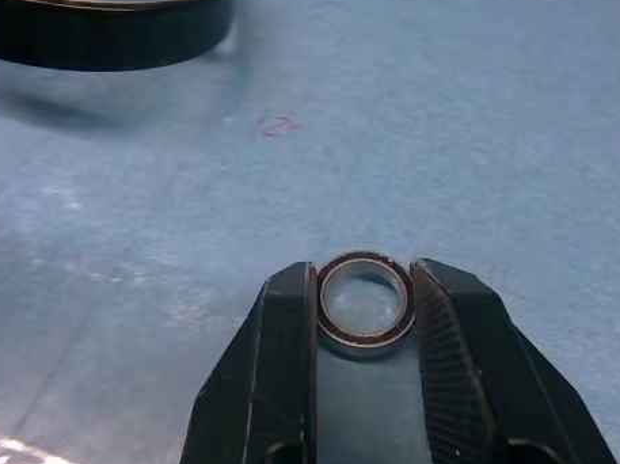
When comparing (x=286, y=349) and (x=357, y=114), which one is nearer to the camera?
(x=286, y=349)

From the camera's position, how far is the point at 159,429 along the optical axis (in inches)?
3.75

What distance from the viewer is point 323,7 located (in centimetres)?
18.3

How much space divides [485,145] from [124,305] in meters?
0.10

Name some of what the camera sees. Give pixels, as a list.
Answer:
- small loose ring [362,301]

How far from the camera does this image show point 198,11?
0.409ft

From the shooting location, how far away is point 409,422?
9.7 centimetres

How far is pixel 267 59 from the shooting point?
161mm

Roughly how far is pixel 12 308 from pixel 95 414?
0.03 metres

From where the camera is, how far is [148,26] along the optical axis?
0.384 feet

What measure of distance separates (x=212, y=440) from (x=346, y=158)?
91 millimetres

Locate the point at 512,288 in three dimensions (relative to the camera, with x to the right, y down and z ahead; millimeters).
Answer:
(44, 12, 117)

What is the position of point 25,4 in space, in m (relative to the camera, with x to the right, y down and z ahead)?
(-0.059, -0.047, 0.108)

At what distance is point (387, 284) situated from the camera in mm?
113

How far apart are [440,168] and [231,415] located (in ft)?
0.31

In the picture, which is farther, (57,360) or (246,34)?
(246,34)

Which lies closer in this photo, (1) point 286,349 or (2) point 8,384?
(1) point 286,349

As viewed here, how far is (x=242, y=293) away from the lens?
0.11 meters
